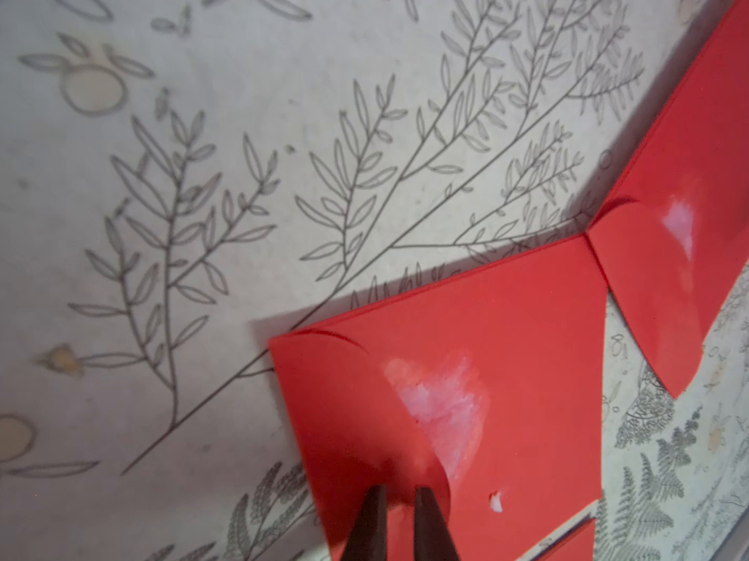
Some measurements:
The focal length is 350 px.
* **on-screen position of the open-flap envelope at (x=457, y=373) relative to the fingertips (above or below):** above
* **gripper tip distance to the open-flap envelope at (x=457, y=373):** 3 cm
